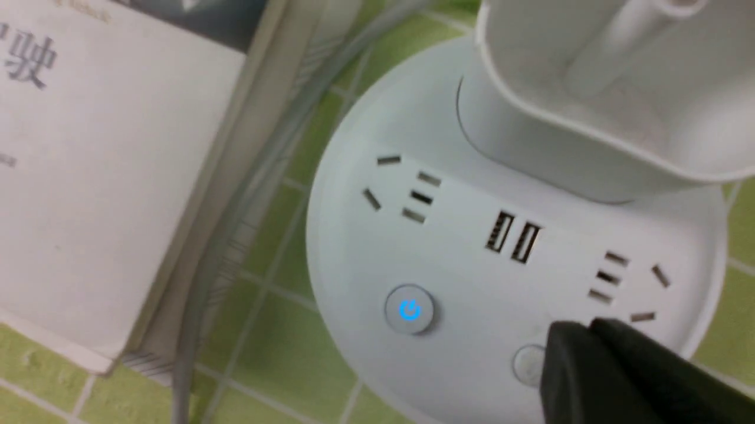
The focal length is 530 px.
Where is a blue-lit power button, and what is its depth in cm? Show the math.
Location: (410, 301)
Edge pixels: (409, 284), (409, 333)
Size in the image = 333 - 284 = 49 px
Actual size ≈ 1.5 cm
Distance from the camera = focal length * actual size / size in the image = 530 * 1.5 / 49 = 16.2 cm
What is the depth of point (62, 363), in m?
0.204
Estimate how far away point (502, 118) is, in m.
0.126
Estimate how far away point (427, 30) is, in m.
0.198
